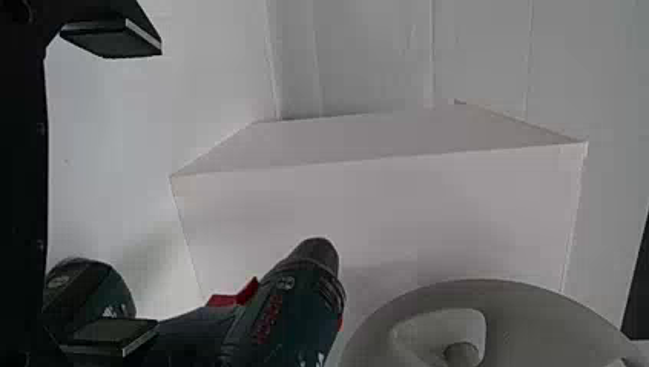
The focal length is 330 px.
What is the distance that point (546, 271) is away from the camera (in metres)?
0.34

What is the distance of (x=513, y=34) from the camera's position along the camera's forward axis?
0.80 meters

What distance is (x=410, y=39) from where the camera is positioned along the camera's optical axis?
31.97 inches

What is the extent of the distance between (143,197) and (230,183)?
0.262ft

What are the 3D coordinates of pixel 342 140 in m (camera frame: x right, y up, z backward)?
(0.023, 0.053, -0.410)

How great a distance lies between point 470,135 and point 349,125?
188 millimetres

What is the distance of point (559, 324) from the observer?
0.830ft

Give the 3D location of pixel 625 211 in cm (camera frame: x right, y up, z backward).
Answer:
(84.3, -7.7, -92.0)

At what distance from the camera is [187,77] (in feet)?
1.31

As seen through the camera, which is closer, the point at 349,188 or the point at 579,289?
the point at 349,188

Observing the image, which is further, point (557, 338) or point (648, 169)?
point (648, 169)

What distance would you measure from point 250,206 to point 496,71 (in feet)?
2.50

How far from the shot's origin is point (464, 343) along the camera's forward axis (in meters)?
0.38

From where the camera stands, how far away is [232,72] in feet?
1.81

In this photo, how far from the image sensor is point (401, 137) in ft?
1.28

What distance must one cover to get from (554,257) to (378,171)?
0.21 metres

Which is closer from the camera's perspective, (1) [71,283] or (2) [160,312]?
(1) [71,283]

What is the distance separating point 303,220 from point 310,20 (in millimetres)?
633

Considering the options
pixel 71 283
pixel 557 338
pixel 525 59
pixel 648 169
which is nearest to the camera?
pixel 71 283

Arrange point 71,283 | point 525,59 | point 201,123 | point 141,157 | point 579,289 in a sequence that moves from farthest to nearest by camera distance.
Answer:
point 579,289
point 525,59
point 201,123
point 141,157
point 71,283

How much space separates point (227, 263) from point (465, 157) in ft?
0.90

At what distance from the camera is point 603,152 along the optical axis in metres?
0.87

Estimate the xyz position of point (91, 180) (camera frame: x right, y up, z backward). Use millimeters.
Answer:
(-173, 2, -244)
